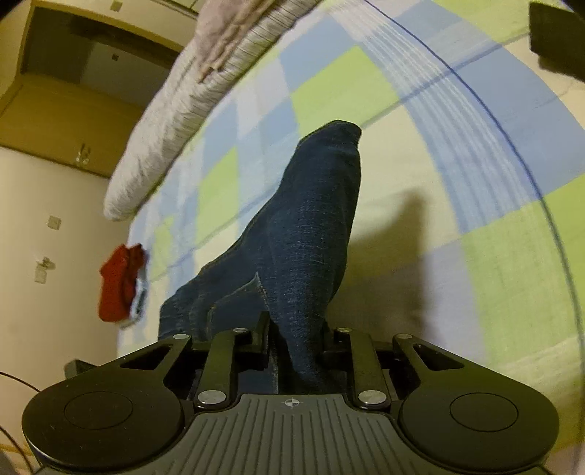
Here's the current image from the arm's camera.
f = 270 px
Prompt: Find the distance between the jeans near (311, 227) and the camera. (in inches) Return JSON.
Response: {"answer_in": 4.4}

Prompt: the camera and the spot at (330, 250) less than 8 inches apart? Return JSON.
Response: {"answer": true}

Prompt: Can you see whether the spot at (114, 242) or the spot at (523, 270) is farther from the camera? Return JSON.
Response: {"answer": "spot at (114, 242)"}

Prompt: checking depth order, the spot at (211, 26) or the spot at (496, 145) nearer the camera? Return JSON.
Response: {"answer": "spot at (496, 145)"}

